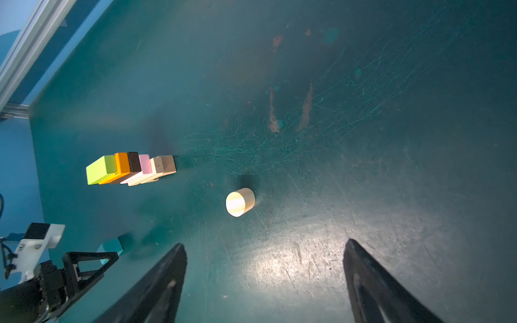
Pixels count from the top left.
Which side of the lime green brick seen at x=101, y=168, right or left in the camera view, faces away from the smooth tan cylinder seen at x=239, y=200? left
Passing an item from the spot of the smooth tan cylinder seen at x=239, y=200 to the spot of the lime green brick seen at x=101, y=168, which image direction does it move: left or right? left
